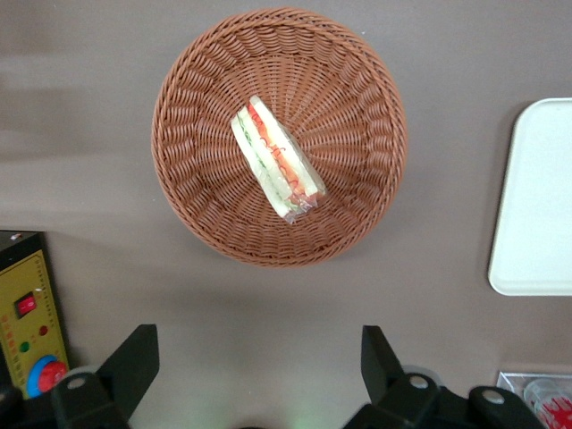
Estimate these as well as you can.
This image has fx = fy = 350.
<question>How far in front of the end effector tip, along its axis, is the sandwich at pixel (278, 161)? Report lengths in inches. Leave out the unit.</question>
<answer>8.2</answer>
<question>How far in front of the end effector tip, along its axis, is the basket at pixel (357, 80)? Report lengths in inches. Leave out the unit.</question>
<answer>10.1</answer>
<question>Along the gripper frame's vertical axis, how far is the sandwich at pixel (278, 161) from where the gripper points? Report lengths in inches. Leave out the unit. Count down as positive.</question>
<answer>-3.1</answer>
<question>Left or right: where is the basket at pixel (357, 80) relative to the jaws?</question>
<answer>right</answer>
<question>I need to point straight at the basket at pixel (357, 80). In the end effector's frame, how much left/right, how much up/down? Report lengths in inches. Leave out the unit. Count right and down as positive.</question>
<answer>3.6, -6.6</answer>
